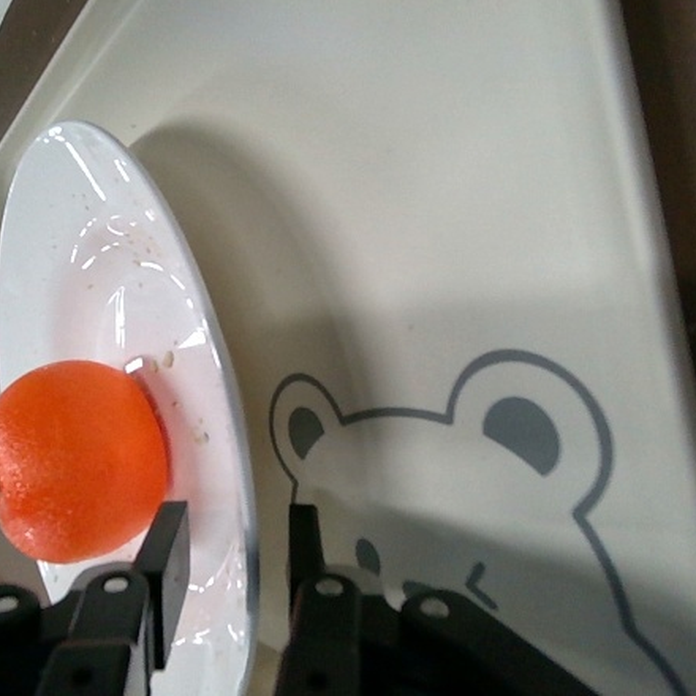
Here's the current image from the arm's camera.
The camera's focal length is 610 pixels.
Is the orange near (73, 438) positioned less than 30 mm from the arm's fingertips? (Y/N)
N
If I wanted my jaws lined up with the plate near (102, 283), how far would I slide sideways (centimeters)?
6.3 cm left
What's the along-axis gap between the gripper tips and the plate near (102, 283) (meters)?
0.102 m
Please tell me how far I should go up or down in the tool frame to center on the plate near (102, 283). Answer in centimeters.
6.3 cm up
